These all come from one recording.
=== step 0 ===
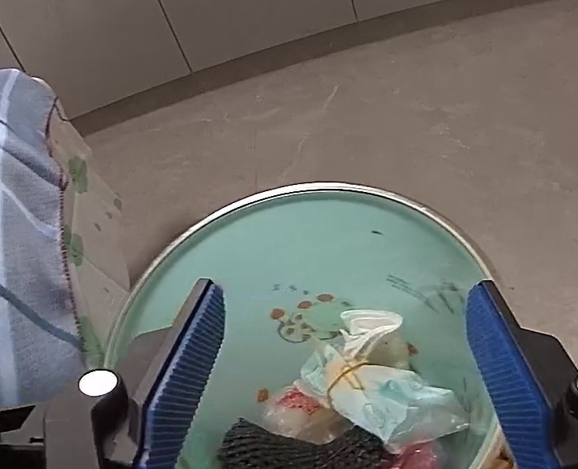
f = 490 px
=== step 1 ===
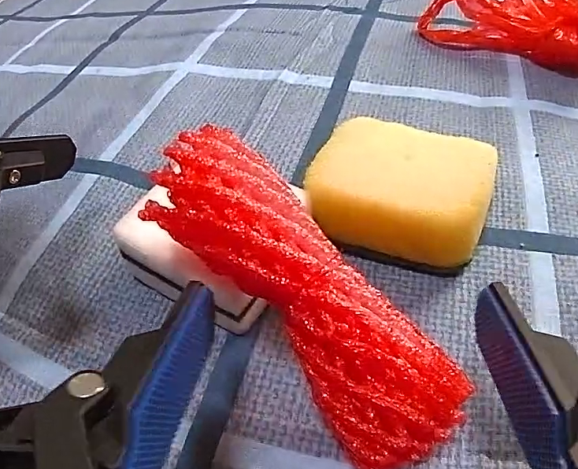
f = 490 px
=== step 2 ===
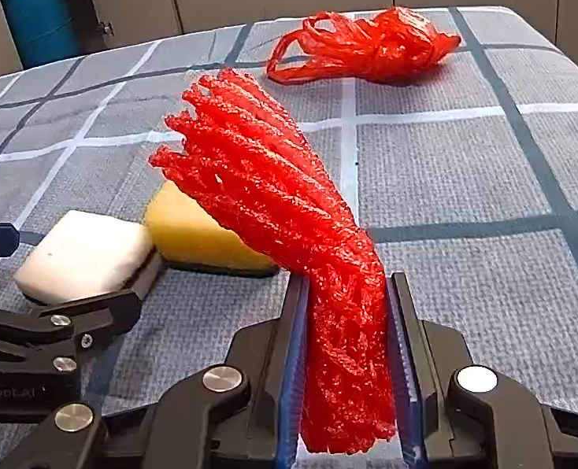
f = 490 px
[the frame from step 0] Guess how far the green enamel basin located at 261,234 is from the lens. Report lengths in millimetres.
312

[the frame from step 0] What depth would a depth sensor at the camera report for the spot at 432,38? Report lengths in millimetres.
1069

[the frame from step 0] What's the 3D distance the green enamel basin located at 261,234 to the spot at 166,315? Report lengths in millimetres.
80

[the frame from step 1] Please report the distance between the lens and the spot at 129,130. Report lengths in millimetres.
258

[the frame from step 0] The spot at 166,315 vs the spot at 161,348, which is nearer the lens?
spot at 161,348

